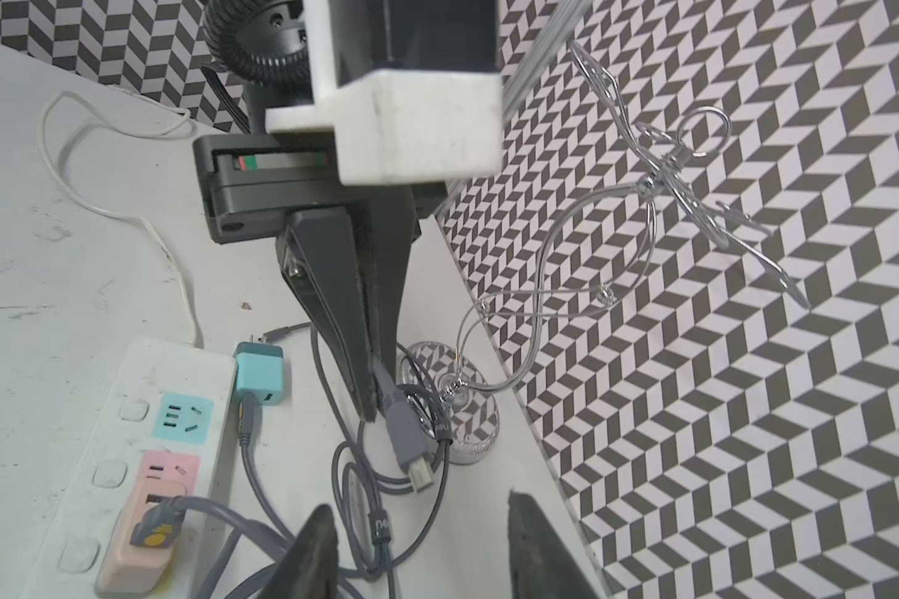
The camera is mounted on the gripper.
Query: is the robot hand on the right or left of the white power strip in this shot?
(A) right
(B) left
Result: (A) right
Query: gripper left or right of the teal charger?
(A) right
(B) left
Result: (A) right
